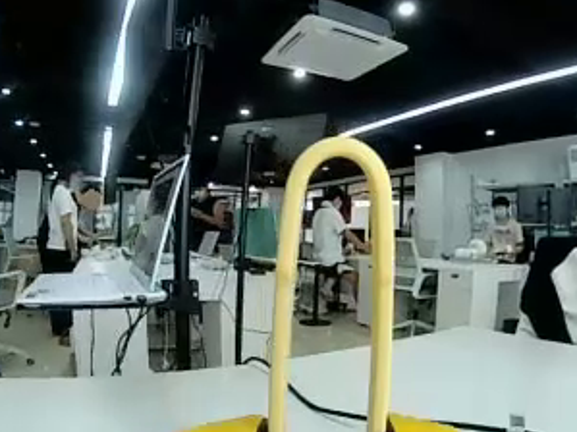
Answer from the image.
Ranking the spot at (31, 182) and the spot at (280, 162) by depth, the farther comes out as the spot at (31, 182).
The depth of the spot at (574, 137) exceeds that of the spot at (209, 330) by 2.12m.
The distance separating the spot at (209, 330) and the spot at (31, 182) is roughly 4.36m.
